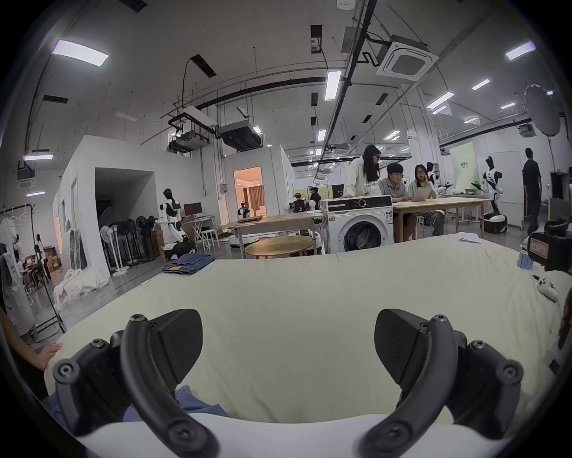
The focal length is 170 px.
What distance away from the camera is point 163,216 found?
2970 millimetres

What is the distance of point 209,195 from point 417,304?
20.896 feet

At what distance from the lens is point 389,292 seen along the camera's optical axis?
1.425 feet

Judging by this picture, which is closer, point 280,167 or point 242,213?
point 242,213

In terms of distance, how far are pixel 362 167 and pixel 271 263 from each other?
1616 mm

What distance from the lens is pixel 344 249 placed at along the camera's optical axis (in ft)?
4.512

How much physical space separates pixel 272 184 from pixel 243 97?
3.598 meters

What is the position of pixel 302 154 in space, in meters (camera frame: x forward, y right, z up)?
(8.066, 0.824, 3.801)

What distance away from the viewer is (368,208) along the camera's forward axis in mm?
1274

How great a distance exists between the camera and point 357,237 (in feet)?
4.542

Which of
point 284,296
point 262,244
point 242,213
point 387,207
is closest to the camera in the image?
point 284,296

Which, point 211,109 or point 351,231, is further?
point 211,109

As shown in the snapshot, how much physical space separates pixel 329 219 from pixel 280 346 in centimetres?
113.3

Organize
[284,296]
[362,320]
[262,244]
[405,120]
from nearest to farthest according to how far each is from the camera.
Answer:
[362,320], [284,296], [262,244], [405,120]

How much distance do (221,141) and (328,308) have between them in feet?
23.345

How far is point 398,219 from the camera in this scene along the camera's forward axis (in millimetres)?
1364

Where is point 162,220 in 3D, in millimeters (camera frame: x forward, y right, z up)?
(2982, -2630, 197)

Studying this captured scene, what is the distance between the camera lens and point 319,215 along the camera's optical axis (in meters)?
1.386

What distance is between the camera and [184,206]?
458.0 cm

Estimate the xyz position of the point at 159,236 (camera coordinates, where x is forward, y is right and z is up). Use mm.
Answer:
(3783, -3450, -177)

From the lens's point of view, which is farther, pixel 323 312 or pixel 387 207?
pixel 387 207

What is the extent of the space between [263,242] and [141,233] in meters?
3.729

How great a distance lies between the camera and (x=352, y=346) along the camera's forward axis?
0.901ft
